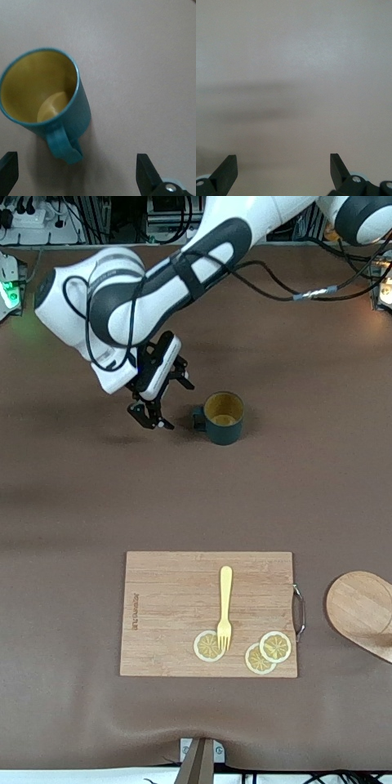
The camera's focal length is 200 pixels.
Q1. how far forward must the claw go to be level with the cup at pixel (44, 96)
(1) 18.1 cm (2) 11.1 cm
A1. (2) 11.1 cm

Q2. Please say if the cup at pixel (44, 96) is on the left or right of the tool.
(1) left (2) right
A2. (1) left

